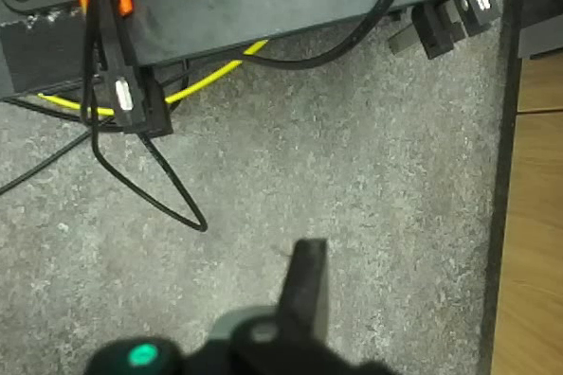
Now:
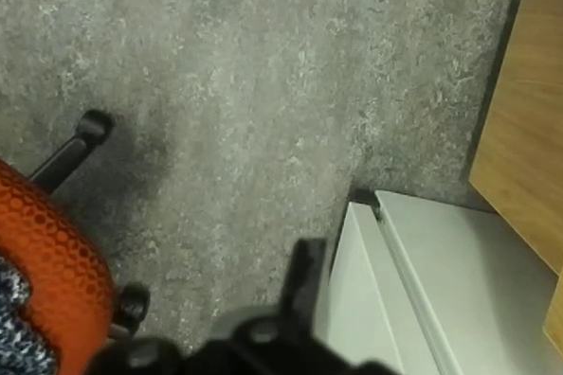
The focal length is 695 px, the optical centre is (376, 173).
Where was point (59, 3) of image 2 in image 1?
[51, 276]
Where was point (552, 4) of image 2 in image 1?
[546, 213]
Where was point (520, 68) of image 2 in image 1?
[526, 272]
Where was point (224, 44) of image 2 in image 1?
[223, 285]
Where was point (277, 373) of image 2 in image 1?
on the gripper
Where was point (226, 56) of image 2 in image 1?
[226, 296]
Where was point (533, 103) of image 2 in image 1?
[549, 313]
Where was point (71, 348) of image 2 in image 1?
out of view
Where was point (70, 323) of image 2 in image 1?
out of view
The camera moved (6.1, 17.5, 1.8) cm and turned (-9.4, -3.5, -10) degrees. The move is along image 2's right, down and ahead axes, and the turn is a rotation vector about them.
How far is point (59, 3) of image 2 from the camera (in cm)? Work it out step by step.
Same point in image 1: (51, 276)
Lens distortion: small
With the camera's turn undone = (51, 276) rotated by (9.4, 3.5, 10) degrees = (100, 108)
Parallax in y = 108 - 3 = 105 px
Pixels from centre = 108 - 173 = -65 px
Depth = (focal length * move down - pixels from centre * move ahead) / parallax = (695 * 17.5 - (-65) * 1.8) / 105 = (12162.5 - (-117)) / 105 = 12279.5 / 105 = 116.9 cm
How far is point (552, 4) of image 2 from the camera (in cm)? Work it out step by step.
Same point in image 1: (546, 213)
Lens distortion: small
With the camera's turn undone = (546, 213) rotated by (9.4, 3.5, 10) degrees = (592, 132)
Parallax in y = 132 - 4 = 128 px
Pixels from centre = 132 - 173 = -41 px
Depth = (focal length * move down - pixels from centre * move ahead) / parallax = (695 * 17.5 - (-41) * 1.8) / 128 = (12162.5 - (-73.8)) / 128 = 12236.3 / 128 = 95.6 cm
